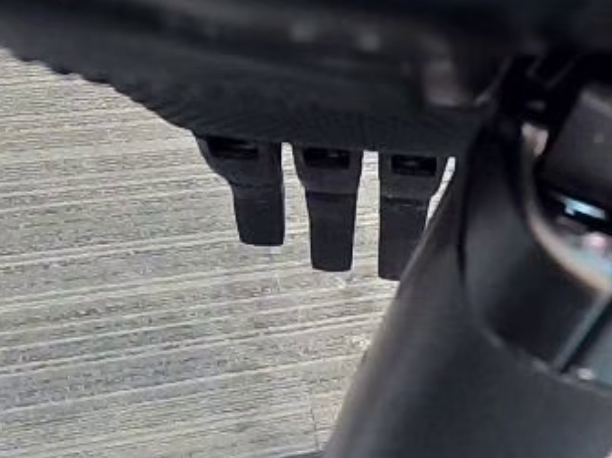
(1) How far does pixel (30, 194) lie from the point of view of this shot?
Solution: 0.735 m
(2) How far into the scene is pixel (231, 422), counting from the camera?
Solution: 0.643 m
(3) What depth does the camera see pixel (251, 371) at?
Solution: 0.655 m
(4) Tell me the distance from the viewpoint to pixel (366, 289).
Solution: 0.664 m
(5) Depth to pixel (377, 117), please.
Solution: 0.066 m
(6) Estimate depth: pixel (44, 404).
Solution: 0.671 m
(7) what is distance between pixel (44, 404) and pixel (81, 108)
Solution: 0.347 m
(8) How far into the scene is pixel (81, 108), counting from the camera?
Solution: 0.755 m
